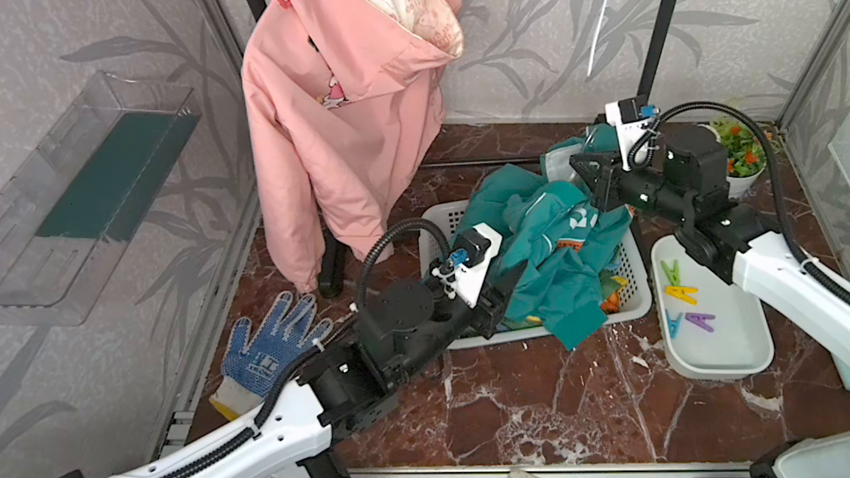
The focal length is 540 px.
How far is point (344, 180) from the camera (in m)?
0.72
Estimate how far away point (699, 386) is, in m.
0.86
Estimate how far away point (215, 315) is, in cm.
96.3
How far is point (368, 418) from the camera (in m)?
0.54
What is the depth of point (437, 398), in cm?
85.1
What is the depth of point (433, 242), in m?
0.54
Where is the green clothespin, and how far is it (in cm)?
(674, 280), 96.7 cm
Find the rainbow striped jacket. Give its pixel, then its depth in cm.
(611, 284), 88.0 cm
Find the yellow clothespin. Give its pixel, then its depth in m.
(674, 290), 0.951 m
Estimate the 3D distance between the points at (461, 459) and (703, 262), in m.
0.47
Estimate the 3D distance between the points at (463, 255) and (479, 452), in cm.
40.2
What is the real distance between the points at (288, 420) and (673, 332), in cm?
63.5
